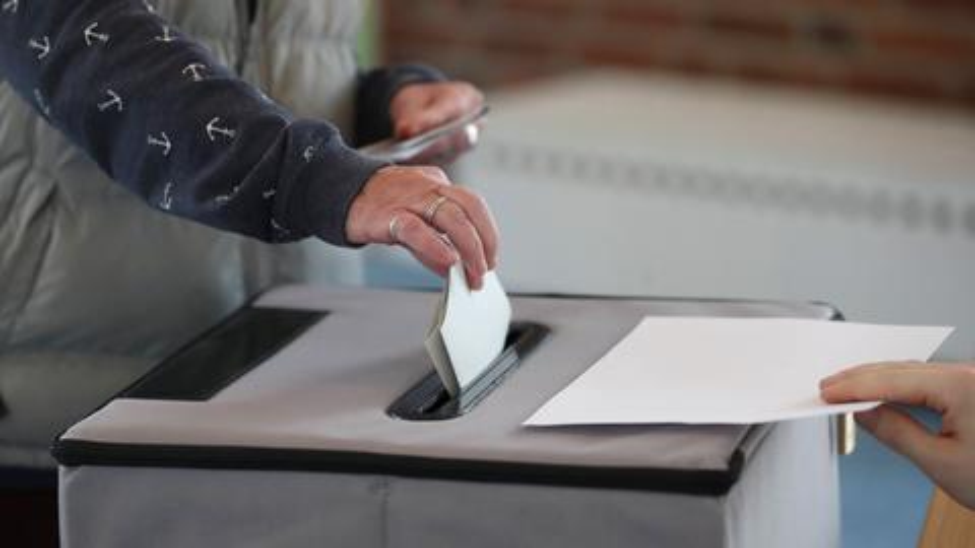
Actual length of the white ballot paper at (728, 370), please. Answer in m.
0.29 meters.
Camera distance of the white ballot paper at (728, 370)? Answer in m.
1.87 meters.
